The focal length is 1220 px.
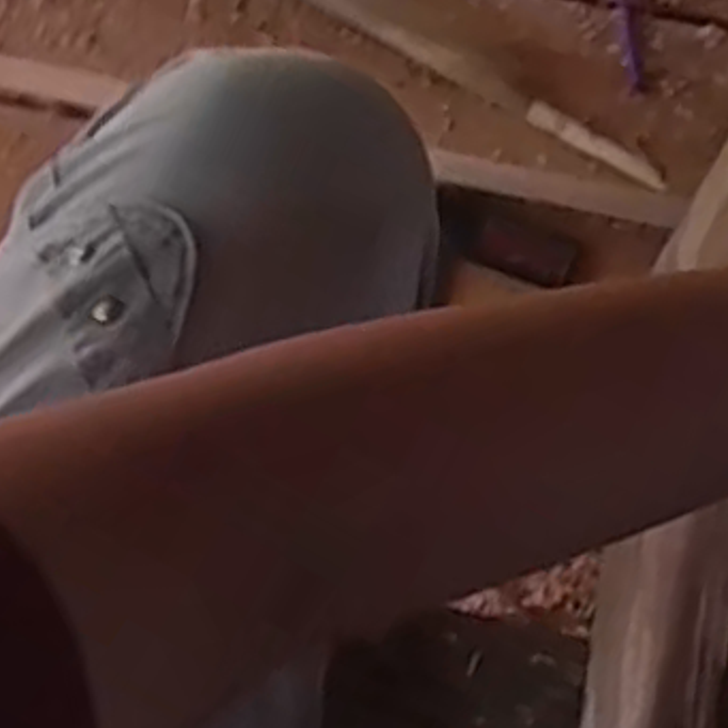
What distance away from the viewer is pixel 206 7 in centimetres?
86.4

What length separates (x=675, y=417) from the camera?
0.343 m

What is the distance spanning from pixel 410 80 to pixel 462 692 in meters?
0.414

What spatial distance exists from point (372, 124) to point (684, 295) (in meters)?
0.156

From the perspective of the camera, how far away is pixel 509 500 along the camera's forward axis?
33.7cm

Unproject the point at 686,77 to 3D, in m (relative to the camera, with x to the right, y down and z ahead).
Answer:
(0.219, -0.193, 0.816)

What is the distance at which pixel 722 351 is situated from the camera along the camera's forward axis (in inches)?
13.43

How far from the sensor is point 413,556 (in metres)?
0.329

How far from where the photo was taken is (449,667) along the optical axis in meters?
0.808

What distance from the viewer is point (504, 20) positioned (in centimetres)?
84.3

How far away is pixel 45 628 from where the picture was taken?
217 millimetres

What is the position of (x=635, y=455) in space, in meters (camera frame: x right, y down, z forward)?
(0.078, 0.026, 0.343)

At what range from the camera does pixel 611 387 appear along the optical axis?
1.112 feet

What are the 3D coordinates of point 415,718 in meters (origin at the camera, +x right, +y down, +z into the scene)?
(0.035, 0.234, 0.800)
